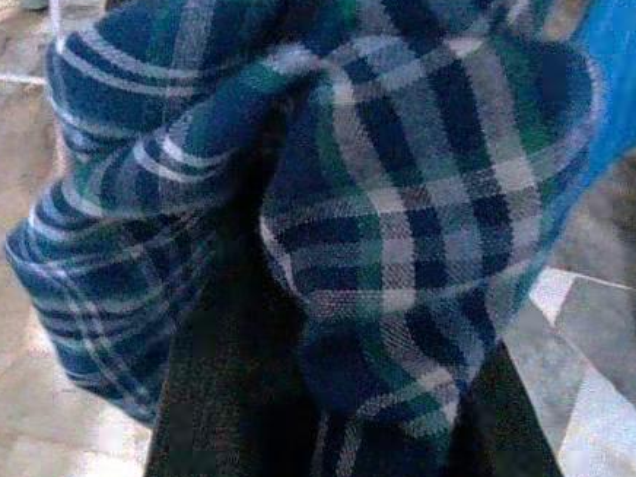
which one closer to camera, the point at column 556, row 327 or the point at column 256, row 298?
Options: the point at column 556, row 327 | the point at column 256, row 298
the point at column 256, row 298
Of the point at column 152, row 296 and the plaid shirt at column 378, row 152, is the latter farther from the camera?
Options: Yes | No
No
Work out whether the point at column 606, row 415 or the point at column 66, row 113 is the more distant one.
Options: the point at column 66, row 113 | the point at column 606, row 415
the point at column 606, row 415
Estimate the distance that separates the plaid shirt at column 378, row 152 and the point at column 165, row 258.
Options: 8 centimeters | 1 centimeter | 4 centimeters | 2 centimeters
4 centimeters
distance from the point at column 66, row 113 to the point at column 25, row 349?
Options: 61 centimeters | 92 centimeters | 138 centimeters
92 centimeters
